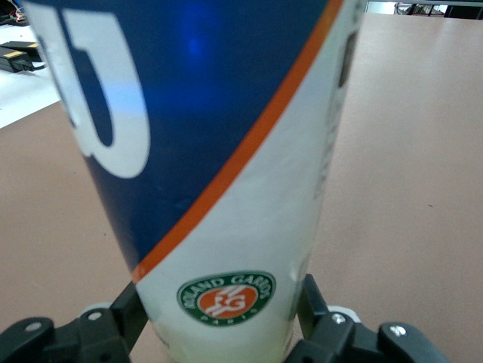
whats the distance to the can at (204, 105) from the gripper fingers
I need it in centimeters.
About 13.0 centimeters.

